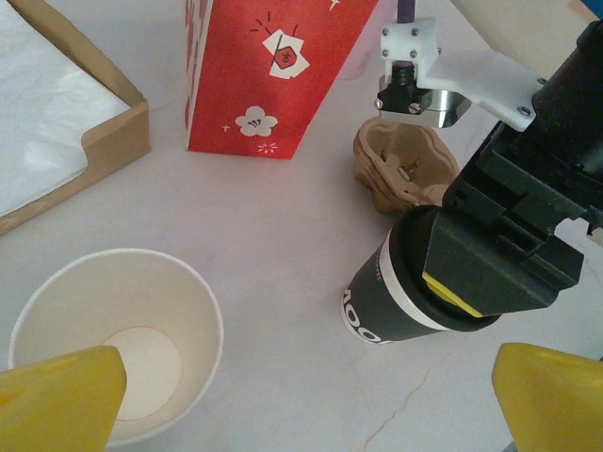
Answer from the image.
Is it the empty white paper cup at x=118, y=339 or the surface at x=443, y=413 that's farther from the camera? Write "n/a" for anything that's not in the picture.
Answer: The surface at x=443, y=413
In the actual world, the takeout coffee cup at x=388, y=299 is how far from the surface at x=567, y=53? Use cm. Write "n/a" for anything that's not in the picture.
Answer: 66.5 cm
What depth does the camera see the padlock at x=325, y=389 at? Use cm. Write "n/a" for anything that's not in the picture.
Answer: n/a
